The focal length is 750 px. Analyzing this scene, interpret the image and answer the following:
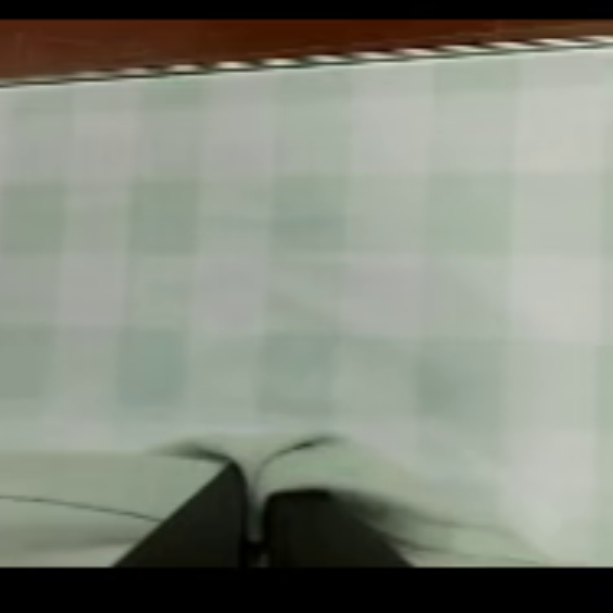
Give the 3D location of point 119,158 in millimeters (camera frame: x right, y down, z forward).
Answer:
(-106, -84, 421)

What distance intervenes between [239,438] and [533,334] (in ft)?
0.499

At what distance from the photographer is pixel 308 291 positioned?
38.5cm

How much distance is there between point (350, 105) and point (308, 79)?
0.090ft

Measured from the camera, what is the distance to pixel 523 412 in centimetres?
35.8

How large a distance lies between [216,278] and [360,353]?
8.6 cm

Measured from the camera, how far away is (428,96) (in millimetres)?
391

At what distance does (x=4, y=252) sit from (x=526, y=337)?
285 millimetres

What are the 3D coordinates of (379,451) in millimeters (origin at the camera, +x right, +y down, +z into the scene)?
(36, 71, 366)

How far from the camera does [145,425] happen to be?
38.9 cm

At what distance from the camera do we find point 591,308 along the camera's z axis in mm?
361

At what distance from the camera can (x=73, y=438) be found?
0.394m

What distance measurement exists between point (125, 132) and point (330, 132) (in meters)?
0.117

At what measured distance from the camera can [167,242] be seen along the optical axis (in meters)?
0.403

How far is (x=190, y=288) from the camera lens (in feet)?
1.298

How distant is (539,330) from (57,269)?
25.5cm

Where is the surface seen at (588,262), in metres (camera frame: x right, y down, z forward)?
(0.132, -0.020, 0.364)

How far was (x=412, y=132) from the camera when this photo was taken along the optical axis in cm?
39.0
